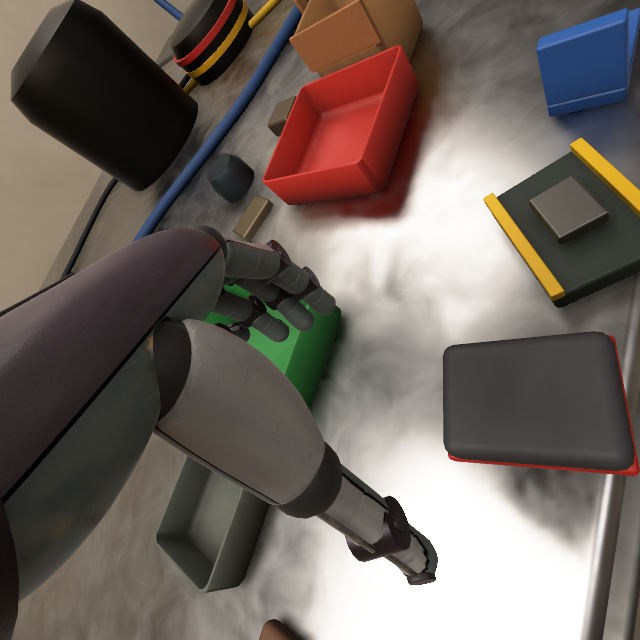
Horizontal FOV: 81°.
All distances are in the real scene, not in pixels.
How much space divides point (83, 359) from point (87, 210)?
1270mm

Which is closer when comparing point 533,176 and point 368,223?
point 533,176

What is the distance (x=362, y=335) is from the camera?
341 mm

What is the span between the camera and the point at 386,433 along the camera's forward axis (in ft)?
0.96

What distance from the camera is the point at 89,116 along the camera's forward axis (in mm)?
713

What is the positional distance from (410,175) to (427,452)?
0.27 meters

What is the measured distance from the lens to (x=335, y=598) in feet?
0.88

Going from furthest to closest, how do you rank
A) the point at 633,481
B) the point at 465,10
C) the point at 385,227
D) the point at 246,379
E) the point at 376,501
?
the point at 465,10 > the point at 385,227 > the point at 633,481 > the point at 376,501 > the point at 246,379

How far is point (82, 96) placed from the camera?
689 millimetres

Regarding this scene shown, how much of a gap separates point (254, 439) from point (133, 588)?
43.9 cm

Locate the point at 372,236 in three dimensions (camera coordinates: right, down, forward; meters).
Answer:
(0.053, -0.084, 0.380)

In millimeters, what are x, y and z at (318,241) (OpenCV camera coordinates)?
(-2, -89, 427)

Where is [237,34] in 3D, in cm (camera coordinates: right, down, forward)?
(-17.8, -61.5, 80.9)

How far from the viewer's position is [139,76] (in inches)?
28.96

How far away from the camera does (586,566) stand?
198mm

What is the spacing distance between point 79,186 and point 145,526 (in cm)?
183.3

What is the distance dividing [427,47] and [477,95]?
0.421 ft

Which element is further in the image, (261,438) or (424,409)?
(424,409)

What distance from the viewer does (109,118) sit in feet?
2.38

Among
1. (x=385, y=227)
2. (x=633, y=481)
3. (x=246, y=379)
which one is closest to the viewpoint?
(x=246, y=379)

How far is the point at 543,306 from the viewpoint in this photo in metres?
0.26

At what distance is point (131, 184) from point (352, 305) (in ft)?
2.44

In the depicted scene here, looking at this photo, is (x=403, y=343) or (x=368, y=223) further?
(x=368, y=223)
